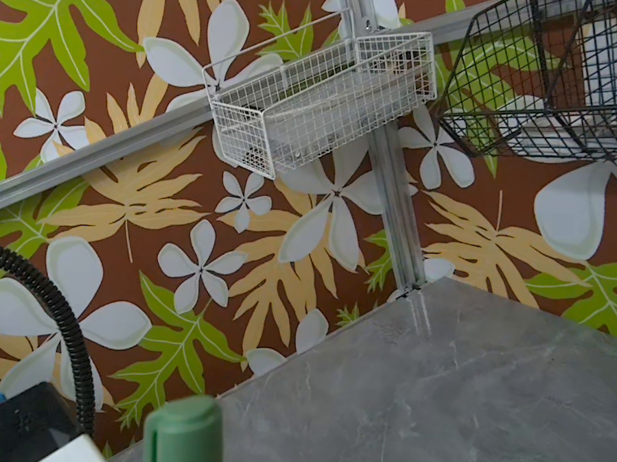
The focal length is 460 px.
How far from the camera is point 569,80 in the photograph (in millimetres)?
599

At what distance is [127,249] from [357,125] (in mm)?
359

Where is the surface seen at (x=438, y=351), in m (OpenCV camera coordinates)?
(0.170, 0.161, 0.729)

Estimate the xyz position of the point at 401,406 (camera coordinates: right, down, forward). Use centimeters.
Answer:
(10.8, 21.1, 64.1)

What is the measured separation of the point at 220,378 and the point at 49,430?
27.26 inches

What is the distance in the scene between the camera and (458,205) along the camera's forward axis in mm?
815

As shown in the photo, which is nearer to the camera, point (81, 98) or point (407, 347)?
point (81, 98)

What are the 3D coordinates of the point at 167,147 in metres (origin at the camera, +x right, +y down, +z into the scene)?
(-0.209, -0.117, 0.663)

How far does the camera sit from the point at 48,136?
1.847ft

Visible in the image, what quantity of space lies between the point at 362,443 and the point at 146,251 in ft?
1.250

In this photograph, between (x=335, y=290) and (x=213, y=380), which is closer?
(x=213, y=380)

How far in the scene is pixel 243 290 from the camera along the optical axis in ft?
2.557

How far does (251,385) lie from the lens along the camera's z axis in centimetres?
73.4

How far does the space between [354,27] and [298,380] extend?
1.703ft

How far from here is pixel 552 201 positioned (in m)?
0.689

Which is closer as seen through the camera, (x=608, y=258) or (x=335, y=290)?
(x=608, y=258)

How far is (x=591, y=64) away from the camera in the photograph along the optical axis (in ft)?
1.893

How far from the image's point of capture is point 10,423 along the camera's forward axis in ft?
0.398

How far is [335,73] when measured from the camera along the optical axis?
30.56 inches

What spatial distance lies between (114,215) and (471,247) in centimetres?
55.8

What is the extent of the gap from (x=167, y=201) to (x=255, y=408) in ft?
1.046

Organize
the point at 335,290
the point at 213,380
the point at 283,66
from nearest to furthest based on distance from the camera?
the point at 283,66
the point at 213,380
the point at 335,290

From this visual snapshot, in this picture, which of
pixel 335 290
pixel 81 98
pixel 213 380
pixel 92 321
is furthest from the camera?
pixel 335 290
